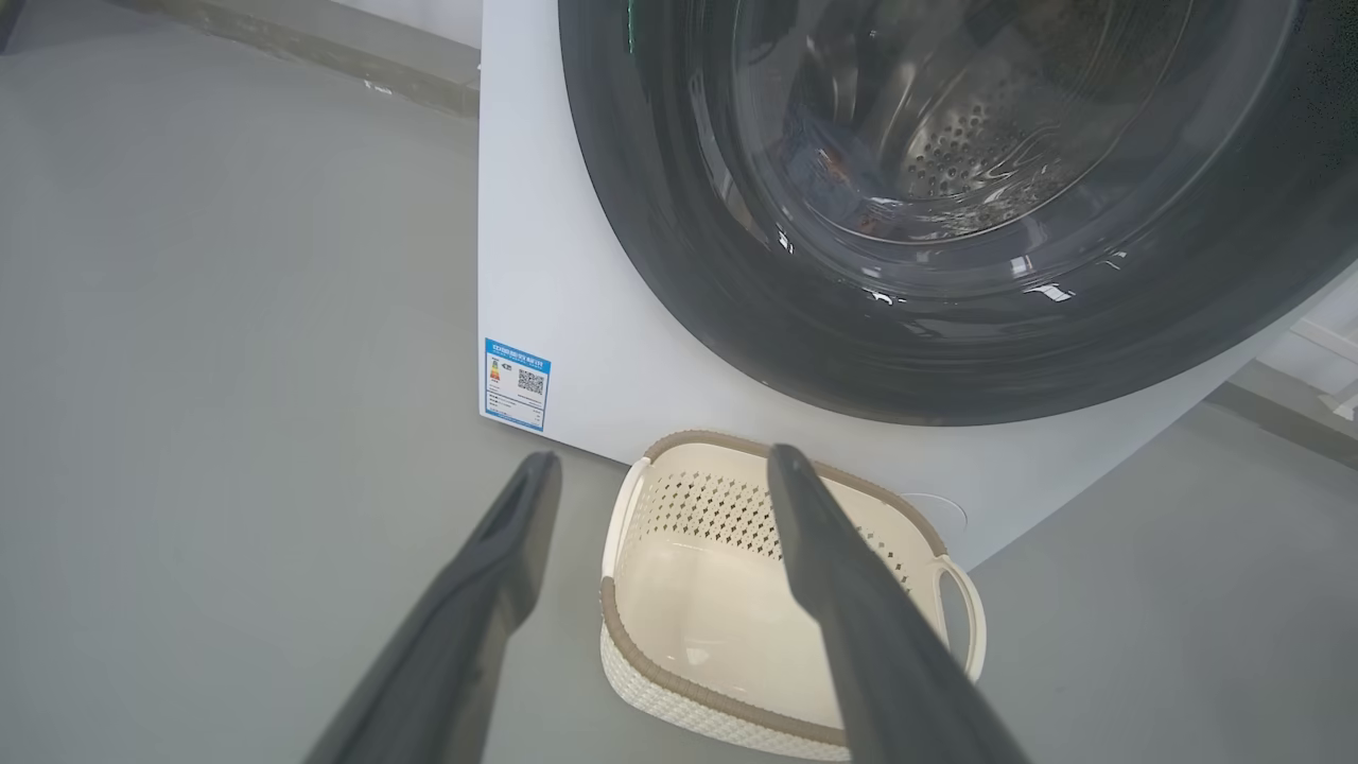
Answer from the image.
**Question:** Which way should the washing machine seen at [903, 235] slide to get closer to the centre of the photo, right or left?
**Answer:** Left

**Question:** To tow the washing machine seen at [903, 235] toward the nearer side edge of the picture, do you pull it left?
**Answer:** No

